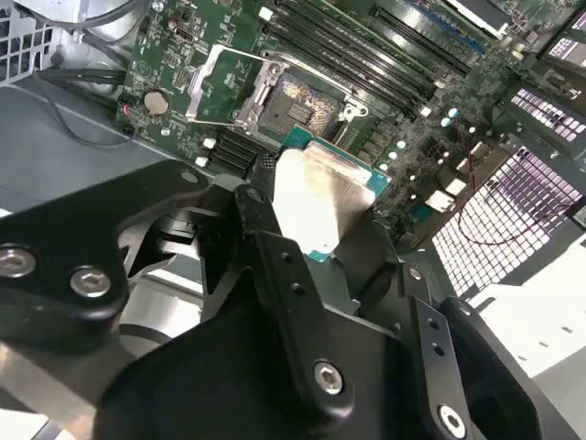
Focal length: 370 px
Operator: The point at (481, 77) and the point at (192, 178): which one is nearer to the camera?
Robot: the point at (192, 178)
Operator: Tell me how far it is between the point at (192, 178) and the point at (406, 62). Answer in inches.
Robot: 9.7 inches
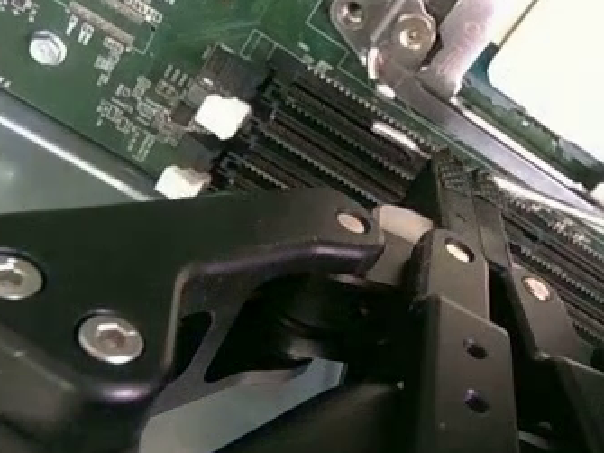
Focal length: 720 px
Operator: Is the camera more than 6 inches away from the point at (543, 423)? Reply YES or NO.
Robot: NO
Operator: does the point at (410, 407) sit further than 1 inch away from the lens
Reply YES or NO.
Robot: YES
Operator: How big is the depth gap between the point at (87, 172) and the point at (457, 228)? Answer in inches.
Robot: 1.9 inches
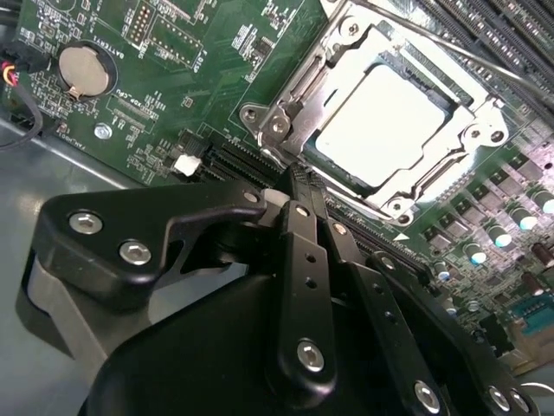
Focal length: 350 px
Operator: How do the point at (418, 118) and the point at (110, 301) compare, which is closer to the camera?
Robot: the point at (110, 301)
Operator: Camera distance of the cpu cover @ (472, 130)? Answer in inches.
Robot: 5.6 inches
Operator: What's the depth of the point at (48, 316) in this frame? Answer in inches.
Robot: 2.9 inches
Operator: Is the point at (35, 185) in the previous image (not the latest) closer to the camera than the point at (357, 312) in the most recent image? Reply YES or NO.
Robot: NO
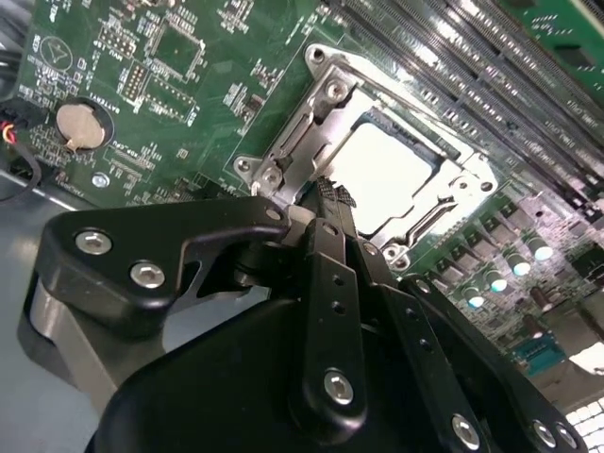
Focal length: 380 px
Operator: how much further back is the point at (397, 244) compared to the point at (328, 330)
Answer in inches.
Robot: 4.2 inches
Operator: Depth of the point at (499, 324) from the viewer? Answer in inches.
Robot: 8.5 inches
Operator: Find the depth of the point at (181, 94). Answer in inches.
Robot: 6.0 inches
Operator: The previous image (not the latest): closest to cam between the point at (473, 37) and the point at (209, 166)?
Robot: the point at (473, 37)
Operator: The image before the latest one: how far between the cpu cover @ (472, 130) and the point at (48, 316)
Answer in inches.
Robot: 6.2 inches
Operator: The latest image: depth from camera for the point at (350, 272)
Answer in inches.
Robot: 3.9 inches
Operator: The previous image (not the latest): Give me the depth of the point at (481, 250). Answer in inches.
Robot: 7.0 inches
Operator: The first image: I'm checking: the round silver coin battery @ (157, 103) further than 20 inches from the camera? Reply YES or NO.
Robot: NO
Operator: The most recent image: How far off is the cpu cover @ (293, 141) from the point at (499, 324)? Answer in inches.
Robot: 6.4 inches
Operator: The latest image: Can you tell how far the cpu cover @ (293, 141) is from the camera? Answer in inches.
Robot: 6.1 inches
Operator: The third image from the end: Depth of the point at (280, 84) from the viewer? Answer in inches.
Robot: 5.9 inches
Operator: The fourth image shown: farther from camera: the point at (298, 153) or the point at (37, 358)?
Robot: the point at (298, 153)
